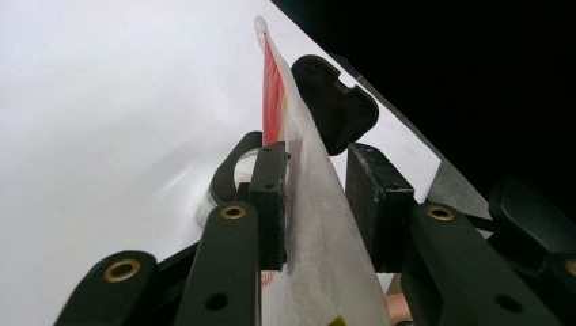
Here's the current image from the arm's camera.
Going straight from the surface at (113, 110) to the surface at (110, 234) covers 12.2 cm.
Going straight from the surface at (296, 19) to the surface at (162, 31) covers 27.6 cm.
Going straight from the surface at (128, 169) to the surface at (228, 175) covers 11.6 cm.
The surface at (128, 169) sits 27.2 cm from the camera.
